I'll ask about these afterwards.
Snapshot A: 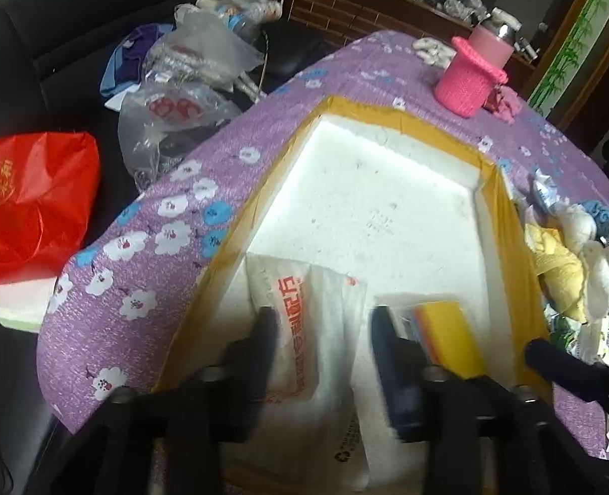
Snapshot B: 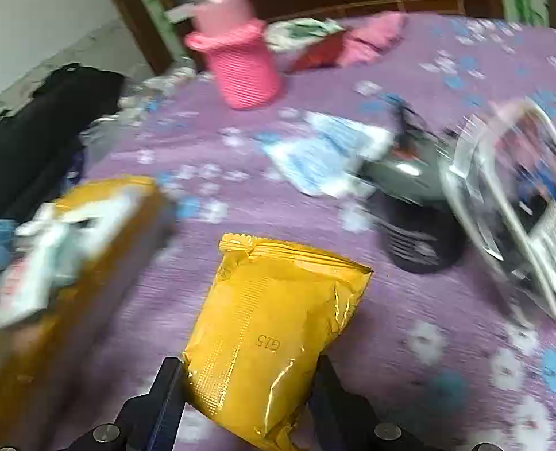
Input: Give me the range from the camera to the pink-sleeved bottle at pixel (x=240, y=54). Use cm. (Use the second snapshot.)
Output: 37.9 cm
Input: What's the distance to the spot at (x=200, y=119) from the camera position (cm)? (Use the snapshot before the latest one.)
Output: 66.6 cm
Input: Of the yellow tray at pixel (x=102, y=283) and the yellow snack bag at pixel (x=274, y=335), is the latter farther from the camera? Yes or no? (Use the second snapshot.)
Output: no
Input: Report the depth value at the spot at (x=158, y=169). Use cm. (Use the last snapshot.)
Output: 37.9 cm
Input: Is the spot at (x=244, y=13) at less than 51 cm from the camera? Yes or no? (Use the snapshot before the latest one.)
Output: no
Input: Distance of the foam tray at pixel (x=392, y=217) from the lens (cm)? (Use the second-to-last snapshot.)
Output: 23.2 cm
